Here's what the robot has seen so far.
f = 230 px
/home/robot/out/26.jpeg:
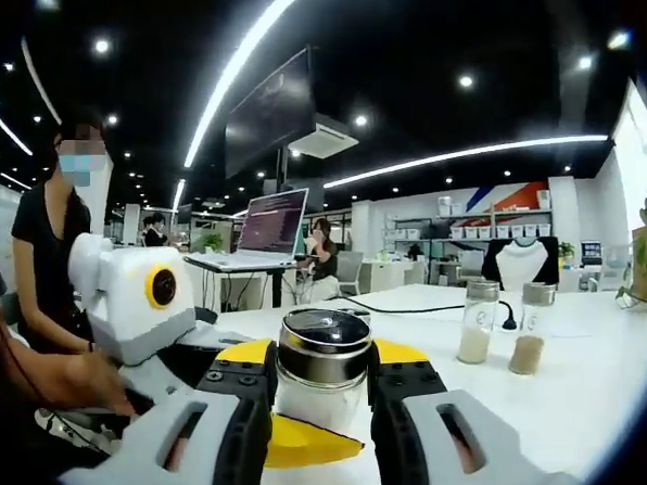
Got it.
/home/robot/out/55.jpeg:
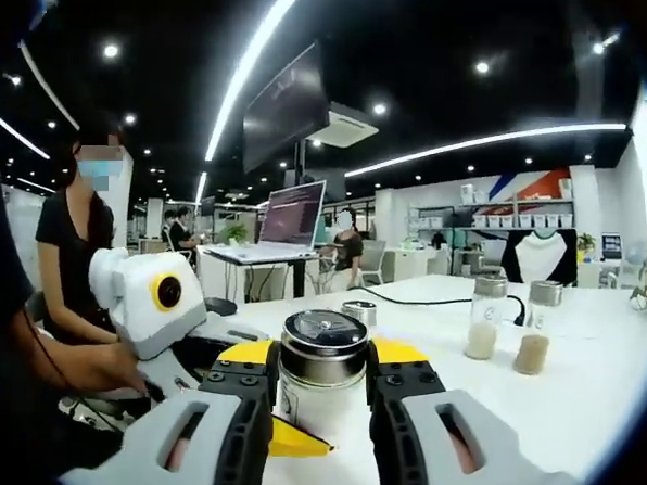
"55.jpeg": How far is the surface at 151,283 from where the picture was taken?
0.1 m
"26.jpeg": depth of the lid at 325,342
0.1 m
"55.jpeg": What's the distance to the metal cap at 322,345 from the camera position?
0.1 m
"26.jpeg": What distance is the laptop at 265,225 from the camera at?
0.8 m
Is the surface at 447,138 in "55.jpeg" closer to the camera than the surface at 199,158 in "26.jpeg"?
yes
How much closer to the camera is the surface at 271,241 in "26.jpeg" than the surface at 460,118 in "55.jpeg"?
2.1 m
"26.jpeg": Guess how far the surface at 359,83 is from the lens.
2.3 m
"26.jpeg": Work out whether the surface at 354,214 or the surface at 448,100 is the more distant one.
the surface at 354,214
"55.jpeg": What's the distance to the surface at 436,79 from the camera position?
2.1 m
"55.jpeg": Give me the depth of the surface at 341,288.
2.3 m
